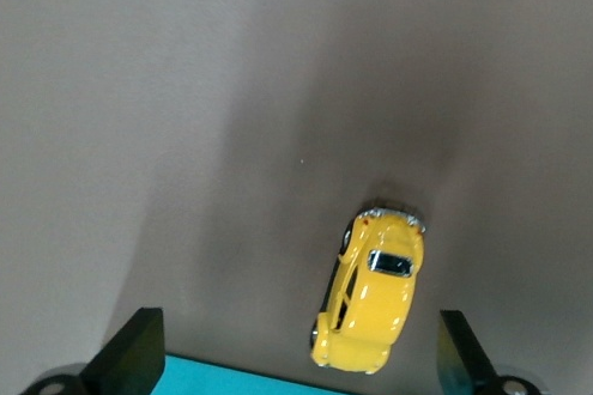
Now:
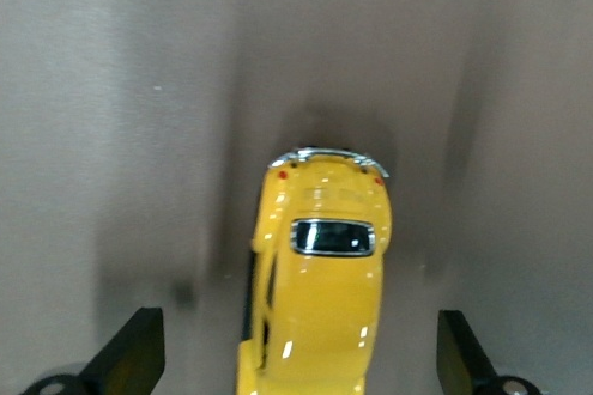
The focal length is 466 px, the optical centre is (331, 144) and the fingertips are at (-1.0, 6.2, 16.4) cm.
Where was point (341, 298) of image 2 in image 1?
[387, 299]
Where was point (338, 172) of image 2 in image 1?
[397, 225]
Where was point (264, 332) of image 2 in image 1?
[341, 309]
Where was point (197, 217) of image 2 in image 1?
[308, 235]
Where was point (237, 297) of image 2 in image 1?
[322, 285]
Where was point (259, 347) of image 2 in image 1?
[335, 317]
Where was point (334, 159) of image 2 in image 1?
[395, 217]
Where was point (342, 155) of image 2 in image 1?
[400, 215]
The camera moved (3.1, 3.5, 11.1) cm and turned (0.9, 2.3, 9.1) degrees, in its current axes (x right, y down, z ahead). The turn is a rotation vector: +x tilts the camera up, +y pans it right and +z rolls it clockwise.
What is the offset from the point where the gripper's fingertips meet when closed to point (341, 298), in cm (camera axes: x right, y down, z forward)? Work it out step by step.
Same point in image 1: (387, 299)
Lens distortion: small
Corrected for the turn = (387, 299) rotated by (-0.9, -2.3, -9.1) degrees = (393, 297)
Parallax in x = 393 - 341 = 52 px
Pixels from centre = 393 - 331 = 62 px
Depth = (focal length * move right - pixels from centre * move ahead) / parallax = (466 * 3.1 - 62 * 11.1) / 52 = (1444.6 - 688.2) / 52 = 756.4 / 52 = 14.5 cm
Right of the camera = (x - centre x) * depth / focal length = (341 - 331) * 14.5 / 466 = 0.3 cm
Down from the camera = (y - centre y) * depth / focal length = (298 - 144) * 14.5 / 466 = 4.8 cm
Offset = (right, down, depth) - fingertips = (0.3, 4.8, 14.5) - (-1.0, 6.2, 16.4) = (1.3, -1.4, -1.9) cm
Would closing now pinch that exact spot? maybe
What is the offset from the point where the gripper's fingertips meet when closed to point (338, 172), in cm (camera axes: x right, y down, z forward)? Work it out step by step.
Same point in image 1: (397, 225)
Lens distortion: small
Corrected for the turn = (397, 225) rotated by (-0.9, -2.3, -9.1) degrees = (391, 222)
Parallax in x = 391 - 338 = 53 px
Pixels from centre = 391 - 331 = 60 px
Depth = (focal length * move right - pixels from centre * move ahead) / parallax = (466 * 3.1 - 60 * 11.1) / 53 = (1444.6 - 666) / 53 = 778.6 / 53 = 14.7 cm
Right of the camera = (x - centre x) * depth / focal length = (338 - 331) * 14.7 / 466 = 0.2 cm
Down from the camera = (y - centre y) * depth / focal length = (172 - 144) * 14.7 / 466 = 0.9 cm
Offset = (right, down, depth) - fingertips = (0.2, 0.9, 14.7) - (-1.0, 6.2, 16.4) = (1.2, -5.3, -1.7) cm
Would closing now pinch that exact spot? no
